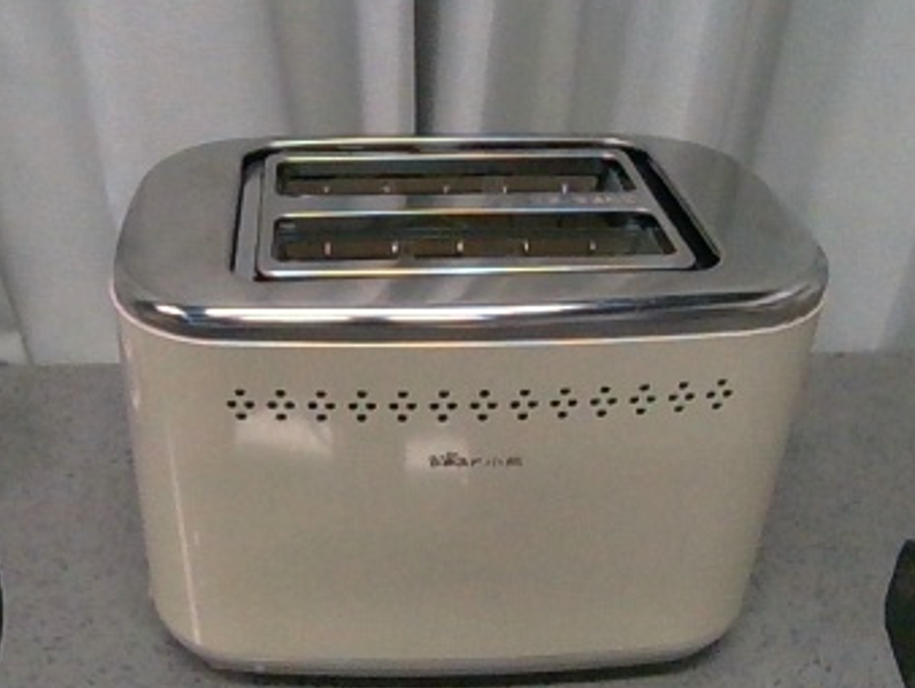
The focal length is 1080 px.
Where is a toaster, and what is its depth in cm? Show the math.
Location: (461, 388)
Endpoints: (128, 406), (791, 406)
Size in pixels = 791 - 128 = 663 px
Actual size ≈ 23.1 cm
Distance = focal length × actual size / size in pixels = 1080 × 23.1 / 663 = 37.6 cm
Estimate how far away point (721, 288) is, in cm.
34.9
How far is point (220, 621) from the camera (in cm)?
41.6
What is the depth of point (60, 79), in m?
0.58
